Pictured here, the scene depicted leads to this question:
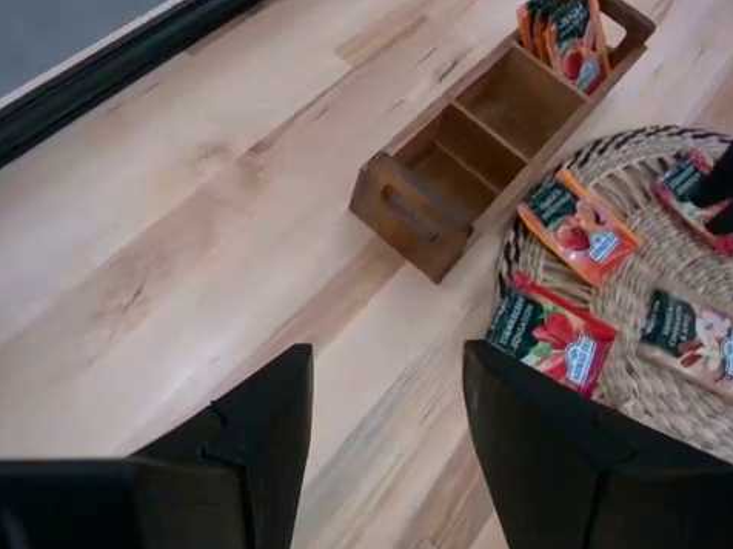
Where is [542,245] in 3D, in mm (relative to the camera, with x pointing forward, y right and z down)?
(343, 119, -20)

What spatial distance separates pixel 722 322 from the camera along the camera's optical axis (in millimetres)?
342

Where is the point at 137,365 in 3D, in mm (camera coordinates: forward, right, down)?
(272, -128, 51)

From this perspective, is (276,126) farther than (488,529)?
Yes

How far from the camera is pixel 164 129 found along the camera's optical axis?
1.090 ft

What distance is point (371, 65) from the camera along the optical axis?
0.389 metres

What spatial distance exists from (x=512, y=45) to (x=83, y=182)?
301 millimetres

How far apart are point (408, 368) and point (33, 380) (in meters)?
0.209

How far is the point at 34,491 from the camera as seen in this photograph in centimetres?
3.4

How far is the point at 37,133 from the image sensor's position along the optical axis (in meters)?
0.308

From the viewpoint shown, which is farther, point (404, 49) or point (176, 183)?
point (404, 49)

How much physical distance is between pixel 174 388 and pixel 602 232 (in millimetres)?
296

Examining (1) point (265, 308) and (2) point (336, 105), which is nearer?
(1) point (265, 308)

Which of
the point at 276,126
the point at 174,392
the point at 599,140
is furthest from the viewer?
the point at 599,140

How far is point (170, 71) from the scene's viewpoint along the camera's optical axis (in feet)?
1.153

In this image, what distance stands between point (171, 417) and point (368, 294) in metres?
0.135

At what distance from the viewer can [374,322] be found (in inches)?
12.13

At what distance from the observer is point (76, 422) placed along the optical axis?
0.255 meters

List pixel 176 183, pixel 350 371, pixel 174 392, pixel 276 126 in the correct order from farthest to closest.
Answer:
pixel 276 126
pixel 176 183
pixel 350 371
pixel 174 392

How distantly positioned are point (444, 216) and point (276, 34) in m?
0.219

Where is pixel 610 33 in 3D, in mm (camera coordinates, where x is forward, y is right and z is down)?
(411, 197, -195)

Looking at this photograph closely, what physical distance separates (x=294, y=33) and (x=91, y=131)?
170mm

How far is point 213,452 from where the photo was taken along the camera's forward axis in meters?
0.060
